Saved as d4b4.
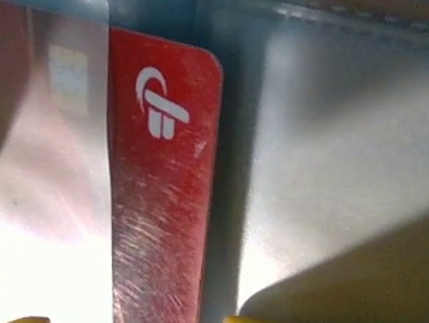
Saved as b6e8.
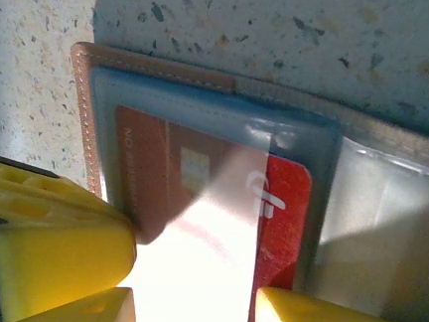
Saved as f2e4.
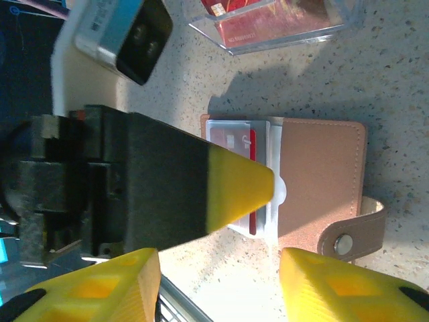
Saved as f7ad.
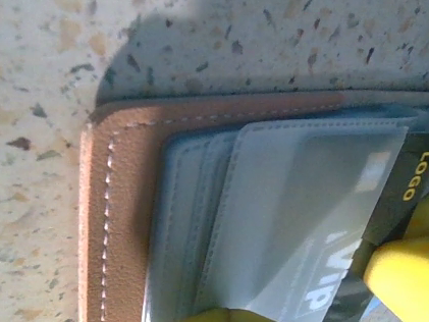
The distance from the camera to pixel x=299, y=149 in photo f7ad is 3.2 in.
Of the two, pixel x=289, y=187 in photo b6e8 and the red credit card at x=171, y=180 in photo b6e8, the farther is the red credit card at x=171, y=180 in photo b6e8.
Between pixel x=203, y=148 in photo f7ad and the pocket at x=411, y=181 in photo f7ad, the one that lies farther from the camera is the pocket at x=411, y=181 in photo f7ad.
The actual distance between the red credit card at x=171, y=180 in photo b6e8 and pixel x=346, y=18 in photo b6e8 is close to 2.1 in.
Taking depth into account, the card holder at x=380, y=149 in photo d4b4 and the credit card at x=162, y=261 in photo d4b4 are 1.6 in apart.
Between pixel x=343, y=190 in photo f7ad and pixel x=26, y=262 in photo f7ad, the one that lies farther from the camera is pixel x=343, y=190 in photo f7ad.
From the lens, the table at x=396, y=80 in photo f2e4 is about 5.3 in away.
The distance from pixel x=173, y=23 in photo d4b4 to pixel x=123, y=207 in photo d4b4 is 1.3 in.
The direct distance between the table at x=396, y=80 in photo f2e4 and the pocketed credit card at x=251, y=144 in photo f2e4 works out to 3.8 in.
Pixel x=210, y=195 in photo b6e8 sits 3.6 in from the camera.
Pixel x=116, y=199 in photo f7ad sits 2.5 in from the camera.
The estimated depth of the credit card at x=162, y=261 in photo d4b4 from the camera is 3.7 in.
